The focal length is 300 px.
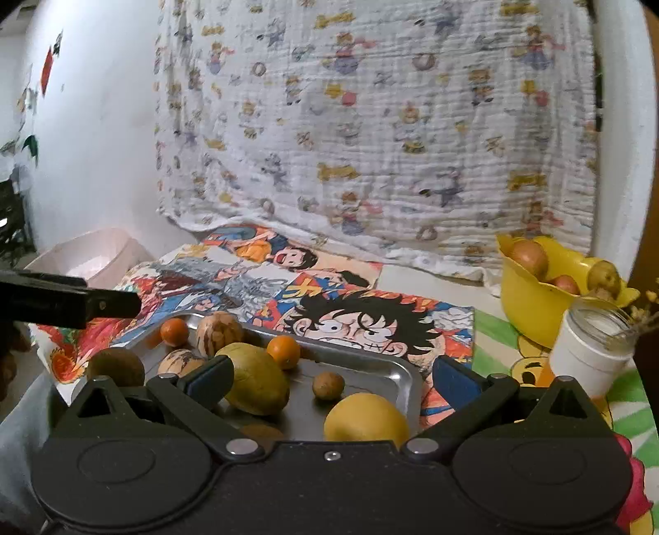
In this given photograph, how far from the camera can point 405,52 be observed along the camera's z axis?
14.62 inches

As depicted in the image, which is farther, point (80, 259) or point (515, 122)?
point (80, 259)

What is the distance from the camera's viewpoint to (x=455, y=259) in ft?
1.622

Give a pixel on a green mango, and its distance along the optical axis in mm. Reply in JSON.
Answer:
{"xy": [258, 379], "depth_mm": 226}

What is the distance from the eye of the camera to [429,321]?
379mm

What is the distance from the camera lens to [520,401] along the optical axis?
0.075 metres

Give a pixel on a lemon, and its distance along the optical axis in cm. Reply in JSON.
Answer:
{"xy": [367, 418], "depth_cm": 18.9}

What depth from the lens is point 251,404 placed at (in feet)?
0.732

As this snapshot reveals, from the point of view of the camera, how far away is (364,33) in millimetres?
380

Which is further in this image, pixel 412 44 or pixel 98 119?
pixel 98 119

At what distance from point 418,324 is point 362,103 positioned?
0.353 meters

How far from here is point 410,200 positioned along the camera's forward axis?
0.473 metres

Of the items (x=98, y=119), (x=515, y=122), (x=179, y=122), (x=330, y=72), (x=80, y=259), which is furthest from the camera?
(x=80, y=259)

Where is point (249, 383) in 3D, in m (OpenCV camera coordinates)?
(-0.065, 0.077, 0.224)

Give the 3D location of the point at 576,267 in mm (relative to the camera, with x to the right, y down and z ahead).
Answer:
(382, -25, 373)

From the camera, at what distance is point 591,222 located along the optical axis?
0.354 meters

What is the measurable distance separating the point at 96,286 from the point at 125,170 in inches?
16.71

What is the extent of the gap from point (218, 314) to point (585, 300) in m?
0.373

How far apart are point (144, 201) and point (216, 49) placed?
0.541 meters
